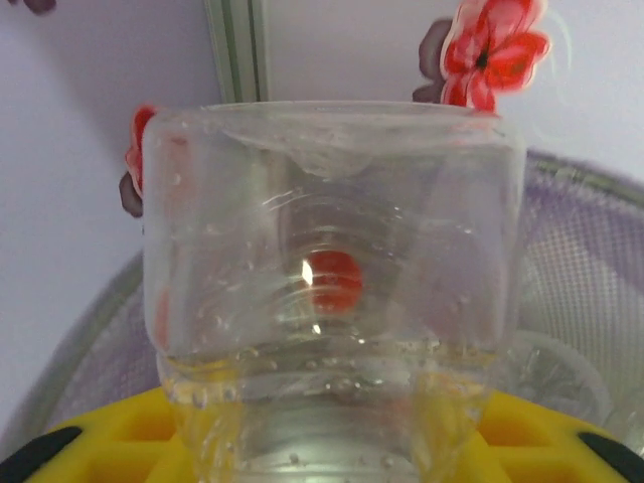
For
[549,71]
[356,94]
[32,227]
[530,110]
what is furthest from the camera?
[356,94]

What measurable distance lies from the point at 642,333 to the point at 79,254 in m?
0.348

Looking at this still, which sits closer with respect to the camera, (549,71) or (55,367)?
(549,71)

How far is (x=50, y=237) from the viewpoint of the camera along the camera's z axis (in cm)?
26.9

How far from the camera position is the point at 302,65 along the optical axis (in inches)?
14.27

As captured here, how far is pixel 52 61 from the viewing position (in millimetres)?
226

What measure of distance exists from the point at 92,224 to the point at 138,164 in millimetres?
60

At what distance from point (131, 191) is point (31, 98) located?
10.9 centimetres

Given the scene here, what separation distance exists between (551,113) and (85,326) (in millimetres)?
415

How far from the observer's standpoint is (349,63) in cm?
34.3

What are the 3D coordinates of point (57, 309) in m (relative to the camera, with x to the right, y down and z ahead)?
(-0.200, 0.052, 0.297)

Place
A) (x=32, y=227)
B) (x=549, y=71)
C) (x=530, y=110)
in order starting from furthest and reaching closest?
(x=530, y=110) > (x=549, y=71) > (x=32, y=227)

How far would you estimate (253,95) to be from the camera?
0.391 m

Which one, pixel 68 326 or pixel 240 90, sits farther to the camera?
pixel 240 90

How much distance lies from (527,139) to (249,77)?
0.256 m

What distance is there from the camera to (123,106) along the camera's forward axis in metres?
0.283

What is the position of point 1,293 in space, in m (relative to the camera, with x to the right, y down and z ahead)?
(-0.204, 0.033, 0.250)

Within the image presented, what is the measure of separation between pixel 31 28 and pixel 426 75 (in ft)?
0.876

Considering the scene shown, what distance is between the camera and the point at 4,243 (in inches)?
9.43

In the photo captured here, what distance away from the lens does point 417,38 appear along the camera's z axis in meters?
0.305

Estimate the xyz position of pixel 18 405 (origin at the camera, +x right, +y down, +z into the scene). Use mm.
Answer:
(-229, 124, 296)

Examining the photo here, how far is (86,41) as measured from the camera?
0.239m
